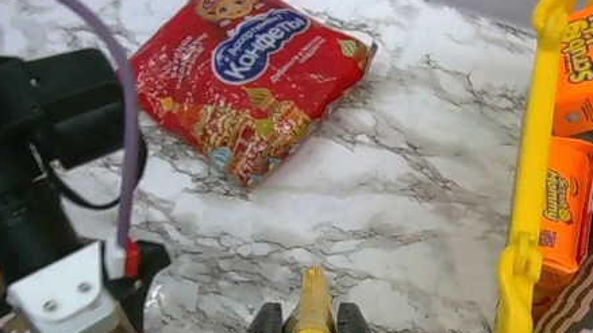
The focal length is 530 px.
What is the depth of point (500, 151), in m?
0.552
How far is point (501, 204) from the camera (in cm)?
53.0
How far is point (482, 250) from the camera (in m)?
0.513
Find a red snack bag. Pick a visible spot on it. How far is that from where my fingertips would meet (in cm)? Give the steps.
Where the fingertips would meet: pixel (314, 315), depth ~ 14.9 cm
Red snack bag: pixel (238, 74), depth ~ 54.7 cm
Ahead = object depth - fingertip depth = 54.7 - 14.9 = 39.8 cm
Right of the fingertips ~ -9.5 cm
Down from the fingertips ~ -19.6 cm
Total distance = sqrt(ahead**2 + right**2 + down**2) = sqrt(39.8**2 + (-9.5)**2 + (-19.6)**2) = 45.4 cm
